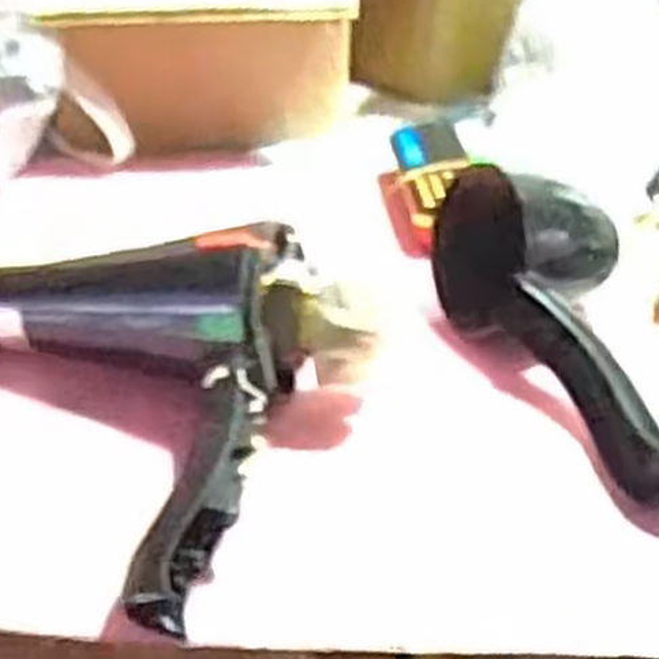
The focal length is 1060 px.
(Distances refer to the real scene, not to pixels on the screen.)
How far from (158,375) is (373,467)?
111mm

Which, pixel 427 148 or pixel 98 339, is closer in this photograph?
pixel 98 339

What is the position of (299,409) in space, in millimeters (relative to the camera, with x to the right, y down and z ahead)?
(-15, 40, 517)

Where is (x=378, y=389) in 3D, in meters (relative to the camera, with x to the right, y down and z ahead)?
(0.025, 0.031, 0.535)

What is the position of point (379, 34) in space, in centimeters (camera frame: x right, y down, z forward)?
(3.7, -22.1, 82.1)

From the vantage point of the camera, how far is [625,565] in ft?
1.442

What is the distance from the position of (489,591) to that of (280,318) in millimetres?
157

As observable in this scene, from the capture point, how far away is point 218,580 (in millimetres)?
428

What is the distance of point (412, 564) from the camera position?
0.448m

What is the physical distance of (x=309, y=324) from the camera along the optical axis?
0.483 meters

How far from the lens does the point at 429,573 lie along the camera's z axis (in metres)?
0.444

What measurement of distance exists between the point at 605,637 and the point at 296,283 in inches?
8.01

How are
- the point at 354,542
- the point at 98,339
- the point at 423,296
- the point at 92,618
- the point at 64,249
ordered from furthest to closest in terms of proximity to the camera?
the point at 64,249 → the point at 423,296 → the point at 98,339 → the point at 354,542 → the point at 92,618

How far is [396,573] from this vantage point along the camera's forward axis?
44.4cm

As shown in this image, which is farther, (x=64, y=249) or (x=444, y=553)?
(x=64, y=249)

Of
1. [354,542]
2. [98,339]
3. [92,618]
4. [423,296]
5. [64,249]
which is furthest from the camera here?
[64,249]

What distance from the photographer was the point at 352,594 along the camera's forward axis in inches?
17.08

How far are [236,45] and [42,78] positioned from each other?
0.456 feet

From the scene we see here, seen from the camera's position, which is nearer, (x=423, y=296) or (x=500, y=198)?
(x=500, y=198)

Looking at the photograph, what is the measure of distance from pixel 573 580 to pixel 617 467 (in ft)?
0.199

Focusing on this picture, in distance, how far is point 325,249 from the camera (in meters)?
0.676

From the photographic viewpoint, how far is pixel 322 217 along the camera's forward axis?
71.4cm

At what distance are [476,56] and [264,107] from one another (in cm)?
16.4
